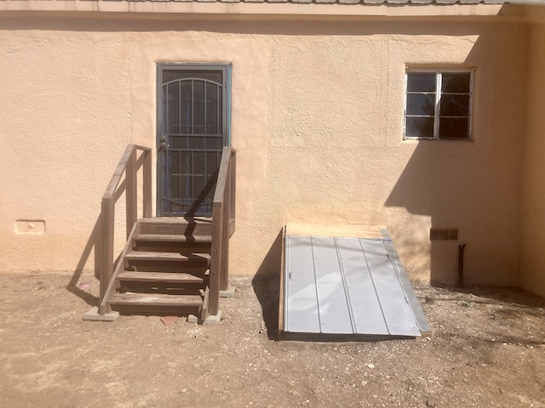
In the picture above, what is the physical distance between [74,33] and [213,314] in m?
3.98

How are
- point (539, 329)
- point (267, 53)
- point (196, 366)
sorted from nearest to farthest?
point (196, 366), point (539, 329), point (267, 53)

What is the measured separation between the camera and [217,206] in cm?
421

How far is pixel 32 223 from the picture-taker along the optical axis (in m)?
5.54

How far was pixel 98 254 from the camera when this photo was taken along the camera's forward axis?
5.52 m

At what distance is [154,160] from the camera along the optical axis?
5516 mm

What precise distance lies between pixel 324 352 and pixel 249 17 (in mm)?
4062

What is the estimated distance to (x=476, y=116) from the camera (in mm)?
5465

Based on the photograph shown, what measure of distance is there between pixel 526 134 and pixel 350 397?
4235mm

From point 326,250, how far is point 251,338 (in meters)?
1.46

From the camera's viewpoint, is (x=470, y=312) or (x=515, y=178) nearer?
(x=470, y=312)

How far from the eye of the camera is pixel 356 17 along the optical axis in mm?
5340

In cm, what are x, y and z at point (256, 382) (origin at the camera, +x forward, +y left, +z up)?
(318, 12, -134)

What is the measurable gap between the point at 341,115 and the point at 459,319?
2762 millimetres

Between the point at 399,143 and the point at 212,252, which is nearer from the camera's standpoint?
the point at 212,252

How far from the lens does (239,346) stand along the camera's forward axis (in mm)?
3783

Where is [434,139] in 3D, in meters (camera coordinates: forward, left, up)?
(5.56, -2.11, 0.84)

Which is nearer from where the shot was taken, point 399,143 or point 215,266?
point 215,266

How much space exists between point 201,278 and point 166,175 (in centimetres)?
167

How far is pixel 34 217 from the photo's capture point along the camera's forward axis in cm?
551

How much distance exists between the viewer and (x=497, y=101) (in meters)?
5.43

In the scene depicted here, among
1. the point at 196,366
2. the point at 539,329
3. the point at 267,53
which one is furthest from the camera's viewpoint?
the point at 267,53

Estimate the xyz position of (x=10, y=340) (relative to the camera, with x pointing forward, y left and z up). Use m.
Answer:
(3.83, 2.35, -1.23)
